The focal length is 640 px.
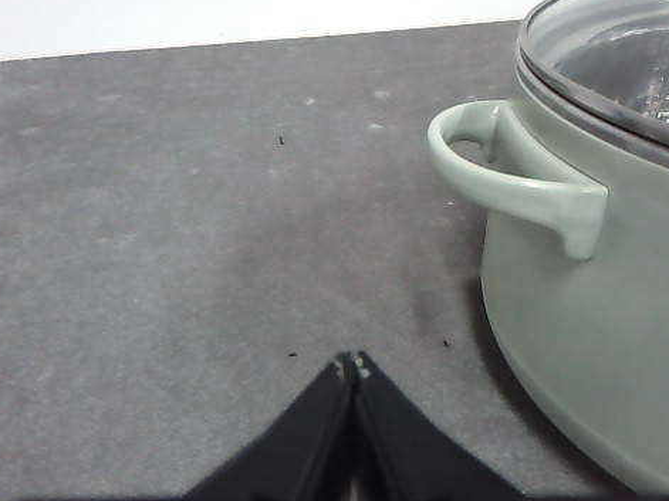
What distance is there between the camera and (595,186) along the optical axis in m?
0.183

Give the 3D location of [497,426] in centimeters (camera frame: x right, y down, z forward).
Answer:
(6.8, 7.3, 26.7)

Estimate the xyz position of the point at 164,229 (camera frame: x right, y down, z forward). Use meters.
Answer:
(-0.108, -0.014, 0.411)

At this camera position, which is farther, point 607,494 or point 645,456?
point 607,494

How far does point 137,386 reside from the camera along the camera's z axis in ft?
0.981

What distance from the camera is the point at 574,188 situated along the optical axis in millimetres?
183

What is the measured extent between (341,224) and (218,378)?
5.52 inches

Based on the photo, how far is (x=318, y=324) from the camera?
1.070ft

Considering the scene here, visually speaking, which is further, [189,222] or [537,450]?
[189,222]

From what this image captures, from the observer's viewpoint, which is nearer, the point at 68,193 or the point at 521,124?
the point at 521,124

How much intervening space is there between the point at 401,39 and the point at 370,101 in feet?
0.585

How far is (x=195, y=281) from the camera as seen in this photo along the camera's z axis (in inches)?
14.27

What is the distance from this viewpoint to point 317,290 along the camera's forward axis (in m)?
0.350

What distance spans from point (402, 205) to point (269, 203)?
8.9cm

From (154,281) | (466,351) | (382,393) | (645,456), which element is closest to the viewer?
(382,393)

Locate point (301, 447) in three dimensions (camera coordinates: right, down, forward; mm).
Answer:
(-5, 28, 92)

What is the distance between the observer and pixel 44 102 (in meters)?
0.612

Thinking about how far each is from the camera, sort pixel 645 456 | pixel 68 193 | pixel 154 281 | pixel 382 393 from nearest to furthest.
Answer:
pixel 382 393
pixel 645 456
pixel 154 281
pixel 68 193

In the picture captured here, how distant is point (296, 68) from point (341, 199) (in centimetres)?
27.1

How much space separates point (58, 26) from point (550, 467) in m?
0.692

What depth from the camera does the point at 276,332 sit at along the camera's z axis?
1.060 feet

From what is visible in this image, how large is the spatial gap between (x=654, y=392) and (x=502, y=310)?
0.074 metres

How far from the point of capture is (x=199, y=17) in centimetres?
72.6
